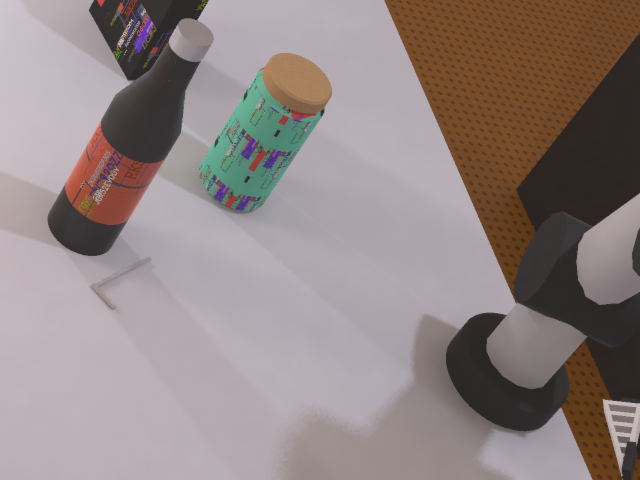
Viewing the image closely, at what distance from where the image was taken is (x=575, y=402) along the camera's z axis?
3.207 m

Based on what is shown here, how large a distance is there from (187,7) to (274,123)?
0.158 metres

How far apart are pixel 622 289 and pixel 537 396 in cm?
16.1

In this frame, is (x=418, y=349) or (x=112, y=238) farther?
(x=418, y=349)

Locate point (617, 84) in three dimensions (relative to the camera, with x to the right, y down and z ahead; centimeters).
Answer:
(53.0, -27.7, 333.0)

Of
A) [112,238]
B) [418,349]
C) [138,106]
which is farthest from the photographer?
[418,349]

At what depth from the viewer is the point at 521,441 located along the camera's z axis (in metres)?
1.654

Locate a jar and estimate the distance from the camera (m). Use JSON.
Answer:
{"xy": [265, 132], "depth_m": 1.612}

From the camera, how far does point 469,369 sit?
1.639 m

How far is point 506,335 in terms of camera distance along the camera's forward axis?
163.6 centimetres

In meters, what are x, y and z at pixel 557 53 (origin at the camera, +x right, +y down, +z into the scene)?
(0.505, -0.397, 3.973)

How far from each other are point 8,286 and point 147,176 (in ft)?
0.462

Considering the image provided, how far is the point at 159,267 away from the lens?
1.582 meters

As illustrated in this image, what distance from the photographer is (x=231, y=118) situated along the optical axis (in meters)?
1.642

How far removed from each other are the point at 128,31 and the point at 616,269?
0.515 m

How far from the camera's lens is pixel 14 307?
1471 millimetres

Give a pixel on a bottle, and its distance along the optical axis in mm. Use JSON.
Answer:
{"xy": [128, 147], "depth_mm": 1468}

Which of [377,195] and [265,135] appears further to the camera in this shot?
[377,195]

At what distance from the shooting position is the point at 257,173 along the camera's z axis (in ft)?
5.387
